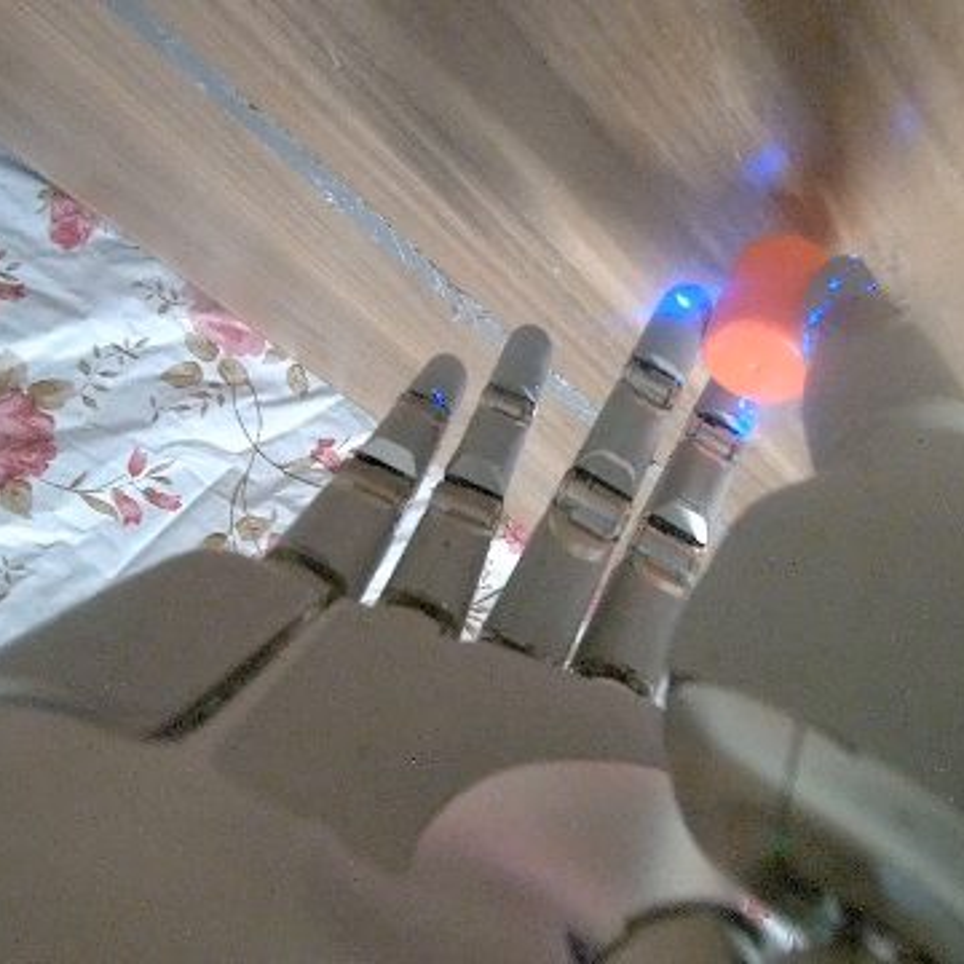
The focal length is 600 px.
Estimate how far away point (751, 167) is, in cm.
13.8
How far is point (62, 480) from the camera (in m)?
0.396
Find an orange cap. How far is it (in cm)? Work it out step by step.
Pixel: (772, 311)
Edge pixels: (749, 398), (777, 234)
Span in the image = √((777 - 749)² + (398 - 234)²) = 166 px
Physical span ≈ 3.7 cm
Depth = focal length · physical span / span in the image = 600 · 3.7 / 166 = 13.4 cm
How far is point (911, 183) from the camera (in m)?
0.124
